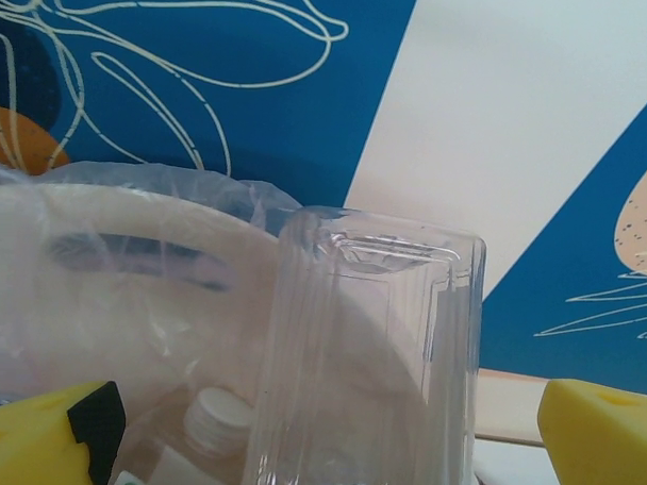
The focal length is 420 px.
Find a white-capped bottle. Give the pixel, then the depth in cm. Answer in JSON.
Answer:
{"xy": [216, 417], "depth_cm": 23.9}

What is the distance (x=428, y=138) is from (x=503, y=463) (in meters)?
0.401

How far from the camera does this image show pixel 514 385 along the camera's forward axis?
0.393 meters

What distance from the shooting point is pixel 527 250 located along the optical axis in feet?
0.885

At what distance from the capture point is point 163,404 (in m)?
0.245

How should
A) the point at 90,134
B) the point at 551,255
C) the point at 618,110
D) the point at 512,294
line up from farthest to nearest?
the point at 512,294 → the point at 551,255 → the point at 90,134 → the point at 618,110

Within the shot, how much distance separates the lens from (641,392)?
393 millimetres

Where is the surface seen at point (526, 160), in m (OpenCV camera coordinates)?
(0.108, -0.044, 0.223)

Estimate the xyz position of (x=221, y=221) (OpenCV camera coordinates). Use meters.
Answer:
(-0.046, -0.009, 0.187)

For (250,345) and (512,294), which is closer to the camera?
(250,345)

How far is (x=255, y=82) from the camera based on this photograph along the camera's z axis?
0.201 meters

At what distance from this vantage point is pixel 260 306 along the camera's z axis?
0.206m

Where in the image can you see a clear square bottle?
[364,353]

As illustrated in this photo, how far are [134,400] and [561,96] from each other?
28.0 cm

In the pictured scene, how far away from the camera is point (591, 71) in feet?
0.622

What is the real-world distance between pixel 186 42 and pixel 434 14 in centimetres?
11.0

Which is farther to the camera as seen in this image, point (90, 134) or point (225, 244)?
point (90, 134)

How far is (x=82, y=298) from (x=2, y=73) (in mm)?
116

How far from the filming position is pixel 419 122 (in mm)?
211
